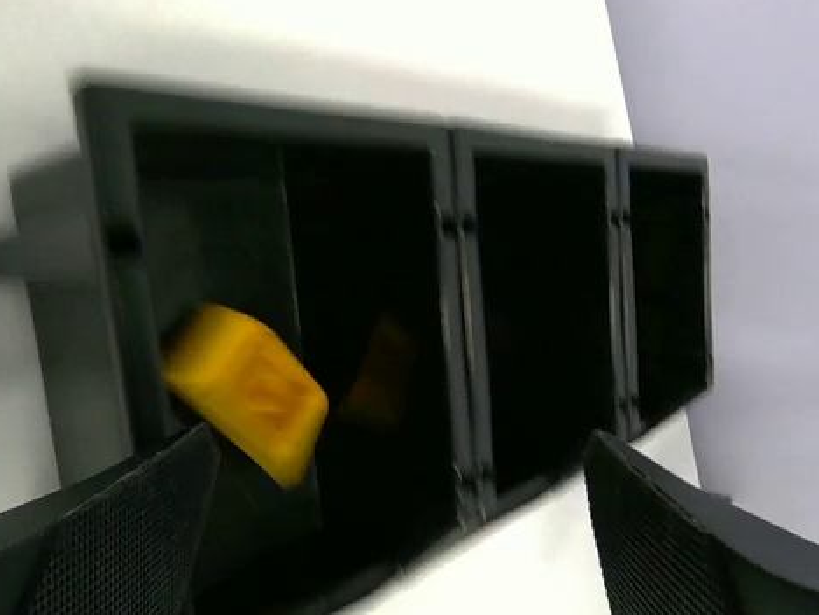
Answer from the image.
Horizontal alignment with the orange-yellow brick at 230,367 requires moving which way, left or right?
Left.
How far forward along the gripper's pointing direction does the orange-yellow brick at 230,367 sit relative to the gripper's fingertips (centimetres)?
Approx. 5.9 centimetres.
